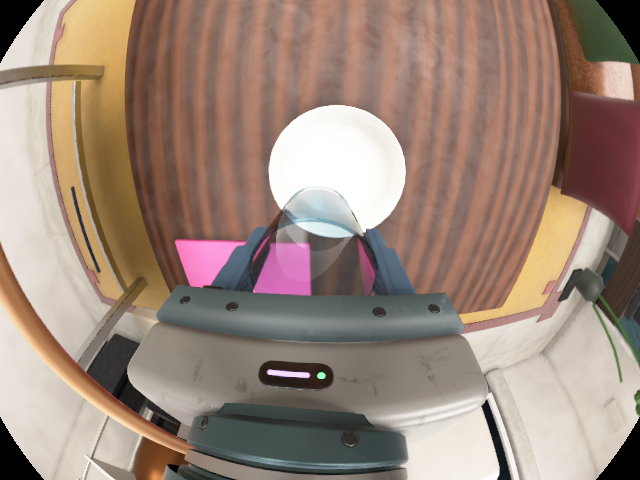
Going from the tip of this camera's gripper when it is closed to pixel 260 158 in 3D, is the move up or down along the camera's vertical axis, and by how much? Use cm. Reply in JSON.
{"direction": "up", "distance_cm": 12.5}

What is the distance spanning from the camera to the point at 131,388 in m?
1.105

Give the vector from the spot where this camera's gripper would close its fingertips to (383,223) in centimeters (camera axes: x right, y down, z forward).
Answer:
(11.0, -2.7, 19.8)

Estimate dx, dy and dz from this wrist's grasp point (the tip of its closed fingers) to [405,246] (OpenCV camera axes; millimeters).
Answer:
(159, 12, 218)

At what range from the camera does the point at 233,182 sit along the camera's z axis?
0.335 meters

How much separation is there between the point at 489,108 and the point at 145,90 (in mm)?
612

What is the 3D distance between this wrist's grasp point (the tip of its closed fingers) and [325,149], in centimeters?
19.1

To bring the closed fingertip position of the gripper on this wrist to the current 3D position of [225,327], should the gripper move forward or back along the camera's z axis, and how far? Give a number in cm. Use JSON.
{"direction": "back", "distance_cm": 10.2}

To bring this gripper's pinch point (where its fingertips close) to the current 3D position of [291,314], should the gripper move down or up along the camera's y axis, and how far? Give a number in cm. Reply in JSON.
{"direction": "down", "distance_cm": 2.5}

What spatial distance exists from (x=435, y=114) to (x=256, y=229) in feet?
1.031

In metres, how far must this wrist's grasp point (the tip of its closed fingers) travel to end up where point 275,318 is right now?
0.101

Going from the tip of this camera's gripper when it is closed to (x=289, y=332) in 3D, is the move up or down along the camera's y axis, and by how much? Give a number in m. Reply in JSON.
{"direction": "down", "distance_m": 0.028}

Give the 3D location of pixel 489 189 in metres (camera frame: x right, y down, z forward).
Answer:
(0.316, -0.094, 0.319)

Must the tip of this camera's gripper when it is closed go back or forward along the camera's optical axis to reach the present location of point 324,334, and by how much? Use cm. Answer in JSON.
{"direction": "back", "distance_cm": 10.2}

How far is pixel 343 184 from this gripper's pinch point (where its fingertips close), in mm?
187

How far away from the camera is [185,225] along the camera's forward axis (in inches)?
14.77

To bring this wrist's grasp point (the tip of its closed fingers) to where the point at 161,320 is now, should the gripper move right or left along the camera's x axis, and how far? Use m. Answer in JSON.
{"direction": "left", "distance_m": 0.056}

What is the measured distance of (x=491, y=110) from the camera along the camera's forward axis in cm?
25.1

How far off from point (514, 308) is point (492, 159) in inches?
55.78

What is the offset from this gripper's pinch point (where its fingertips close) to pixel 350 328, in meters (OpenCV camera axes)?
(0.012, 0.028, -0.101)
